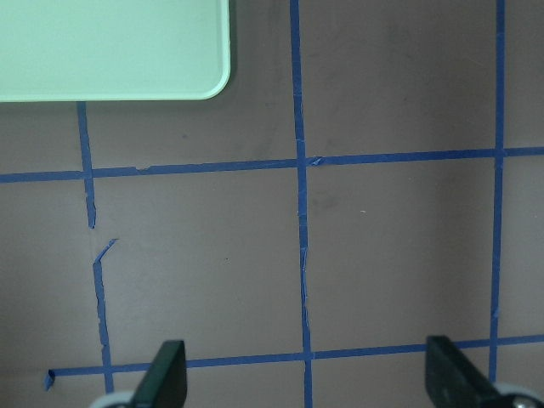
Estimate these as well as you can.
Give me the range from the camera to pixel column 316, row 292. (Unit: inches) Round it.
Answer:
19
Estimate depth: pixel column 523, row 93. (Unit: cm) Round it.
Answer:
46
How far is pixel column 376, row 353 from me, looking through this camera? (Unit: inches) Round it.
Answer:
20
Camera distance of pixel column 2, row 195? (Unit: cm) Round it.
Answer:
45
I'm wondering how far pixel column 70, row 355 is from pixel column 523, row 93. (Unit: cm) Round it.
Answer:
62
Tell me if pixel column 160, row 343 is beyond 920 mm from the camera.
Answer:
No.
